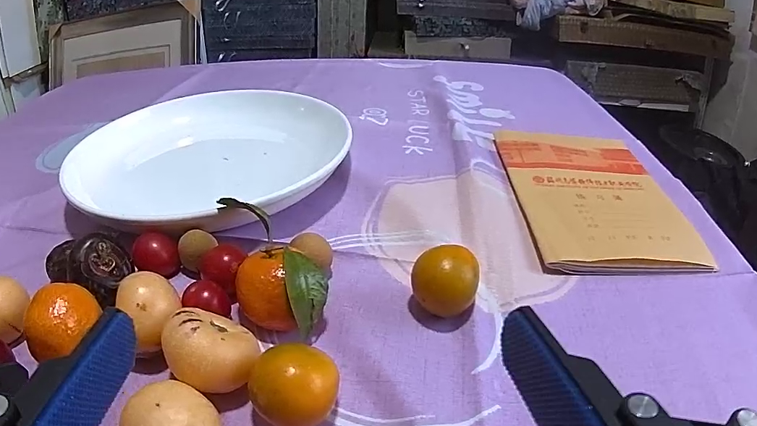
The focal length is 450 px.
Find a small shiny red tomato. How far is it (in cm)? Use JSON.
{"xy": [201, 294], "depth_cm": 22.2}
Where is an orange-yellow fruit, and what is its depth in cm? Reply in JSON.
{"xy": [61, 314], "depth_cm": 18.6}
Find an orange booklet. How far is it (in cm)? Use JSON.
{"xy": [595, 212], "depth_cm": 29.2}
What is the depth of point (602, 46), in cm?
114.7
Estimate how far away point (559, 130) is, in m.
0.447
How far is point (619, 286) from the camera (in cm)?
23.2
